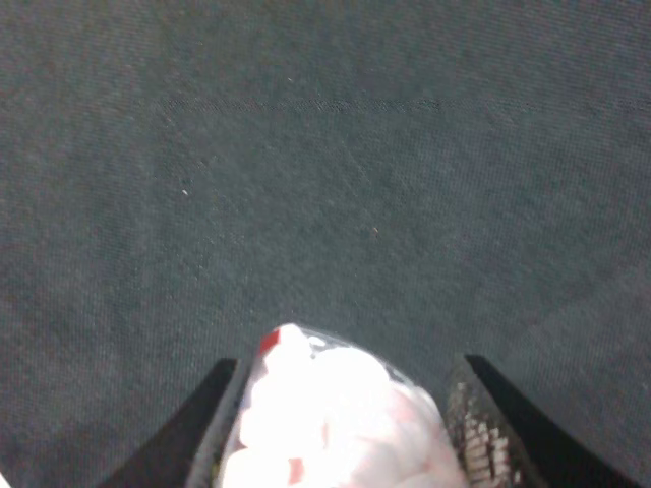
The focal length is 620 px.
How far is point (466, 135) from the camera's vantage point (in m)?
0.285

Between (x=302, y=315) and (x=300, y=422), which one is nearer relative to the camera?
(x=300, y=422)

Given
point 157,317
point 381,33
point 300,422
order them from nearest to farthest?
point 300,422
point 381,33
point 157,317

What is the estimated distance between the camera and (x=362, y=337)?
300 mm

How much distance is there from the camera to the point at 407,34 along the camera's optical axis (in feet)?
0.916

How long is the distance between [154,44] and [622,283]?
24.3 centimetres

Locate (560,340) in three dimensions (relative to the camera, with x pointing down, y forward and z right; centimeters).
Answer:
(4.5, 29.8, 11.1)

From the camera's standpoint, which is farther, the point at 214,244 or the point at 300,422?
the point at 214,244

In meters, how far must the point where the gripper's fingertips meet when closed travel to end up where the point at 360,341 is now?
0.181

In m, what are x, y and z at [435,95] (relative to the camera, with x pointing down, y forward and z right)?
(-0.069, 0.283, 0.049)

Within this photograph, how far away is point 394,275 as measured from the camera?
0.295 meters

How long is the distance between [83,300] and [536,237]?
8.55 inches

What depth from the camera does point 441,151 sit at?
0.940 feet

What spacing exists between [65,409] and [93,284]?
0.065 meters

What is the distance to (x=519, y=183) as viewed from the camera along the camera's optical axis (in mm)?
288

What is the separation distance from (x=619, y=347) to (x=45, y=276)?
27.6cm

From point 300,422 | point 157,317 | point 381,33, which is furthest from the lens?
point 157,317

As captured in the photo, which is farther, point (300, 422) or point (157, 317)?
point (157, 317)

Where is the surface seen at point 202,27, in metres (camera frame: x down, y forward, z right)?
(-0.098, 0.281, -0.056)

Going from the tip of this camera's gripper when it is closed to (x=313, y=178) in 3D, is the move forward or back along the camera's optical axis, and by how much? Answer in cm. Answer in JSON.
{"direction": "forward", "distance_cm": 16.9}

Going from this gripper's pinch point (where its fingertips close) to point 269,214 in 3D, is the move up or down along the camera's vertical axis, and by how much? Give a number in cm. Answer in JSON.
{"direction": "up", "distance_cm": 4.5}

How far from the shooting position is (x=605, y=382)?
30.0 centimetres

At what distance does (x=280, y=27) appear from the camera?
0.921 ft

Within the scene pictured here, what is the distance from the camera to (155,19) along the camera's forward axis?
0.923 feet

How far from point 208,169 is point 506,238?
14.3cm

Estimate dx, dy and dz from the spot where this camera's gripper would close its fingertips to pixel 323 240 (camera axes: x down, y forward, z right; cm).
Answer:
(-3.2, 17.3, -0.4)

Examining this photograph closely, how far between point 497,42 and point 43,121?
0.210m
